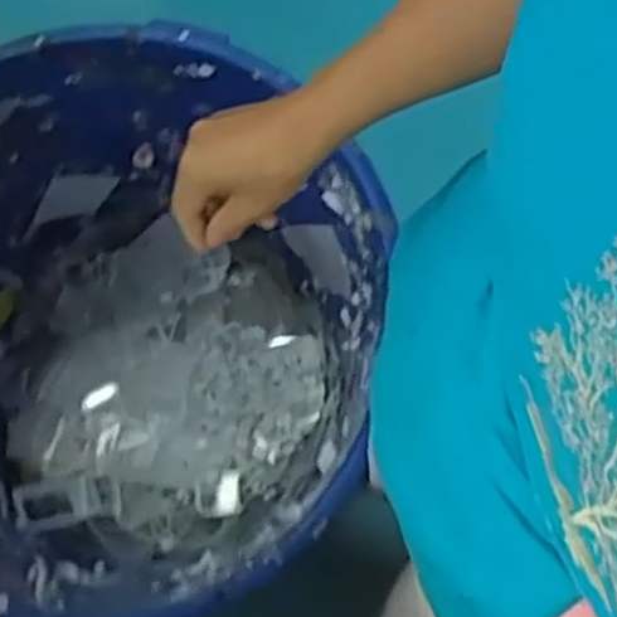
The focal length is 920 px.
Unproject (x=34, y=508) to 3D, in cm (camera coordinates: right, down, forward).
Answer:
(-31.5, 22.4, 109.3)

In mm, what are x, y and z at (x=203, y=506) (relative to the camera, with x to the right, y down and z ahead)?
(-127, 232, 1147)

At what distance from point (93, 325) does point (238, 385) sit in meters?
0.218

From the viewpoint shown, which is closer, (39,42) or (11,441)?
(39,42)

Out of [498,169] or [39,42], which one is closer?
[498,169]

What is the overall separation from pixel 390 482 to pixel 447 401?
10.1 cm

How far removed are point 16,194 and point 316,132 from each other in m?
0.608

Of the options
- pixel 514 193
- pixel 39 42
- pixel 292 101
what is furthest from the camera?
pixel 39 42

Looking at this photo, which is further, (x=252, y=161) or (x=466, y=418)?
(x=252, y=161)

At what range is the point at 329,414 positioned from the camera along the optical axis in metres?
1.178

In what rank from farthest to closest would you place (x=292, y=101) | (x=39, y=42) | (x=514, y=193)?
(x=39, y=42) > (x=292, y=101) > (x=514, y=193)

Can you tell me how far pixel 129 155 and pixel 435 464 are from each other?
67.3 centimetres

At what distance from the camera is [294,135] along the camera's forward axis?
1.720ft

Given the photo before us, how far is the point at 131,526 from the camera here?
3.734 ft

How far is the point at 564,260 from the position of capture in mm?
299

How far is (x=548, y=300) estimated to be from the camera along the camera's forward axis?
1.033 ft

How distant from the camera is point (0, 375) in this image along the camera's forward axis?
1.159 metres

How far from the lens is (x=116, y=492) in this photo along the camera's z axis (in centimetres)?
113.5

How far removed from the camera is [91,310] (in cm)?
124.0

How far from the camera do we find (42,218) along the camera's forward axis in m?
1.095

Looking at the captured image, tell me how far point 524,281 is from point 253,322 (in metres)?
0.855

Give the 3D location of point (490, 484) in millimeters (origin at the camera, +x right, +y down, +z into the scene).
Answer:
(80, 75, 424)

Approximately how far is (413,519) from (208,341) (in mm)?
696
